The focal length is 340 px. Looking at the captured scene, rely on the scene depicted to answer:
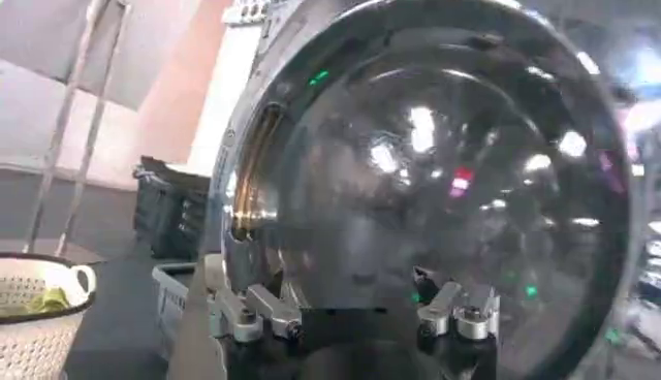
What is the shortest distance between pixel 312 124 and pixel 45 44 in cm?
131.5

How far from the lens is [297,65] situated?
1.462ft

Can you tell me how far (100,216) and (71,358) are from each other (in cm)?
144.0

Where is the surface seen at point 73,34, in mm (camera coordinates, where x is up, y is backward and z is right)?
(605, -1265, -975)

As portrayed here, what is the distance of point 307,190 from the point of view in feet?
1.573

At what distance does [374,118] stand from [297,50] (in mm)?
131

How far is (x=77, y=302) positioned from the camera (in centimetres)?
71.9

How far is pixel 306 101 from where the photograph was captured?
470 millimetres

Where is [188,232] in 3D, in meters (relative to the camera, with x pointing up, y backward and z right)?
(-0.177, -1.678, -0.719)

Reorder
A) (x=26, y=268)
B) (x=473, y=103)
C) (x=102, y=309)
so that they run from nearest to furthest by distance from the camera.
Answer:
1. (x=473, y=103)
2. (x=26, y=268)
3. (x=102, y=309)

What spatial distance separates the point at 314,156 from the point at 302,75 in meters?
0.108

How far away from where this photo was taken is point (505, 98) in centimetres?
34.5

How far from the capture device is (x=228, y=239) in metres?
0.460

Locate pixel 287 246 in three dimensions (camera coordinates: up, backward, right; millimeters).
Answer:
(-69, -478, -66)

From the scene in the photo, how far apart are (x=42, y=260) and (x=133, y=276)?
0.613m

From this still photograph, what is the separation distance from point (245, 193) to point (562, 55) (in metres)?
0.384

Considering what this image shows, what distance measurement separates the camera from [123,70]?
56.78 inches

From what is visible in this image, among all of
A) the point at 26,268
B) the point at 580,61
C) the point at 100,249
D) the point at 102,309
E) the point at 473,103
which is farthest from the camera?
the point at 100,249

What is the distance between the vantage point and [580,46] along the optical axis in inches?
10.62

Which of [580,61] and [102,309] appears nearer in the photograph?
[580,61]

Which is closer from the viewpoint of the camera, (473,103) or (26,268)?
(473,103)

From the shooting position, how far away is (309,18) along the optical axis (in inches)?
17.01

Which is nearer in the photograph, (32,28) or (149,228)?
(32,28)
